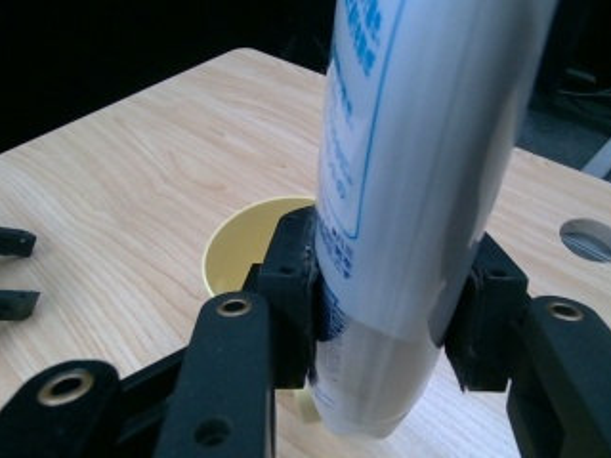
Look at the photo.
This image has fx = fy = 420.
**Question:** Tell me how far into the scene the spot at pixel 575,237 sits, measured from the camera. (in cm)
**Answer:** 34.9

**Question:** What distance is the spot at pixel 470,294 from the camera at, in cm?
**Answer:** 7.5

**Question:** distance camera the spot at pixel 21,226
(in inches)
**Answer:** 16.0

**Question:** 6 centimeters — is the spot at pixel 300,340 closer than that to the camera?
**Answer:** no

